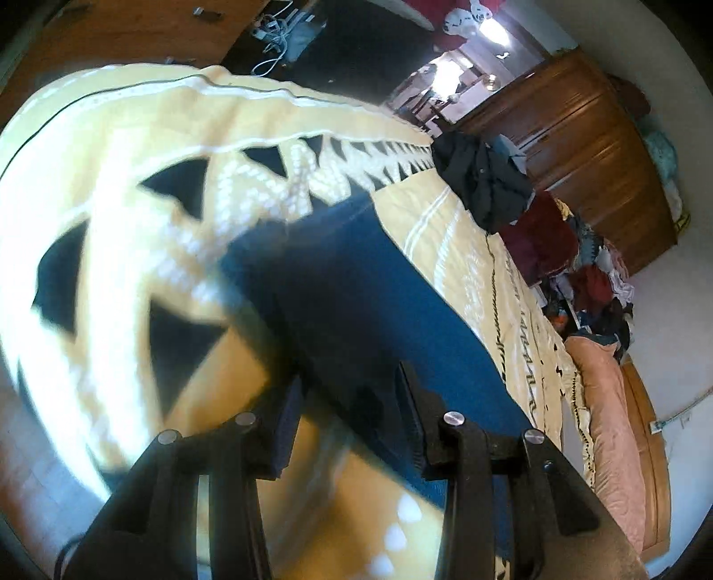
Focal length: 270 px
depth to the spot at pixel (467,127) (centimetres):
176.8
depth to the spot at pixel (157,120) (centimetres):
9.5
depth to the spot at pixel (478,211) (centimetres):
84.6
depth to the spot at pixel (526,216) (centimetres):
147.9
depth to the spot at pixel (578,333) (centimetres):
134.0
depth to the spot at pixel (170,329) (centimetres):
9.0
